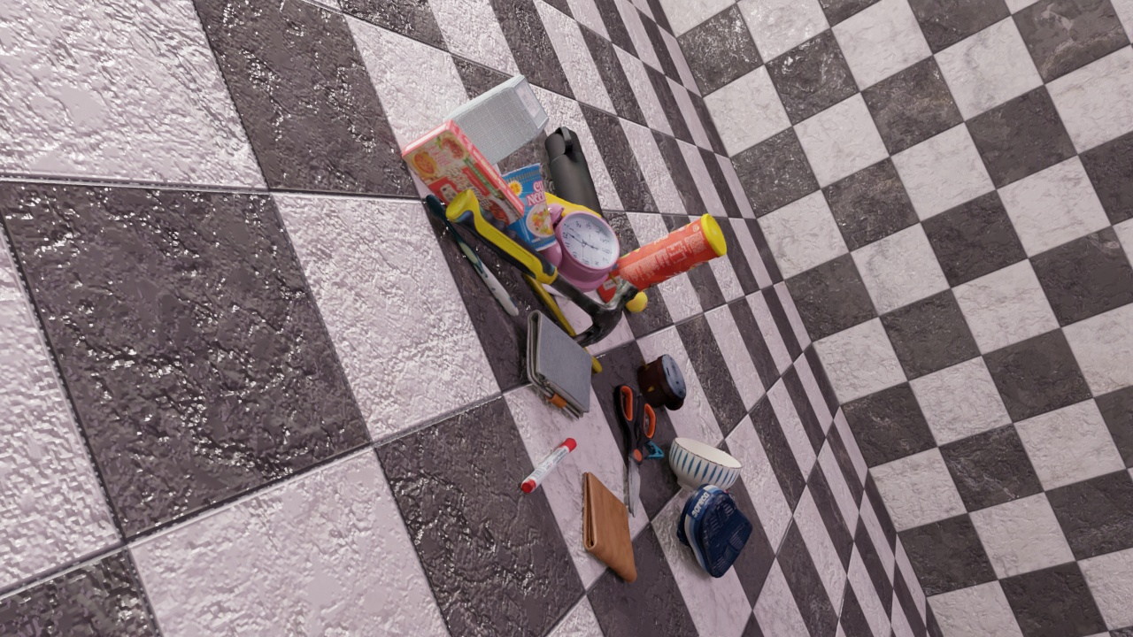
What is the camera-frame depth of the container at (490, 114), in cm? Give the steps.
Opposite edges: (470, 141), (536, 97)
Physical size parallel to the image plane: about 11.0 cm
Size in pixels = sqrt((536 - 470)^2 + (141 - 97)^2) = 79 px
Focal length: about 810 px
Distance from the camera = focal length * physical size / size in pixels = 810 * 11.0 / 79 = 112.8 cm
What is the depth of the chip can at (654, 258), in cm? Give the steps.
Opposite edges: (598, 291), (721, 230)
Physical size parallel to the image plane: about 22.5 cm
Size in pixels = sqrt((721 - 598)^2 + (291 - 230)^2) = 137 px
Distance from the camera = focal length * physical size / size in pixels = 810 * 22.5 / 137 = 133.0 cm
